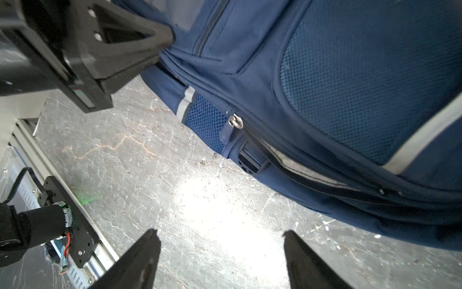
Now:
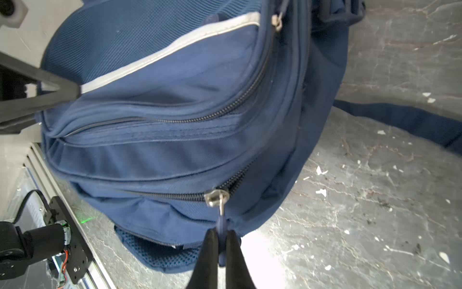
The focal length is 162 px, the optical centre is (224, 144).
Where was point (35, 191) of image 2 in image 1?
[26, 170]
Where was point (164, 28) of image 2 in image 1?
out of view
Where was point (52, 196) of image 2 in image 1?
[46, 176]
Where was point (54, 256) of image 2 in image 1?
[53, 240]
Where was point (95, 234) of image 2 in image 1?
[101, 215]
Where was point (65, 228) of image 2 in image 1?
[65, 209]
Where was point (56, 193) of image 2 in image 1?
[51, 173]
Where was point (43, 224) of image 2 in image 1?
[38, 206]
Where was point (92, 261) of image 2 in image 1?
[99, 244]
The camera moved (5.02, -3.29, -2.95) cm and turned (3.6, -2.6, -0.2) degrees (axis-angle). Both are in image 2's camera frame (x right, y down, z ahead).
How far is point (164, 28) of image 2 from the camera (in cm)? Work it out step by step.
Same point in image 1: out of view, so can't triangulate
Depth ≈ 13.6 cm
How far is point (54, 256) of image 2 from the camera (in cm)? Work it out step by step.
Same point in image 1: (53, 240)
Lens distortion: small, but non-square pixels can throw off triangulation
Depth ≈ 36.3 cm
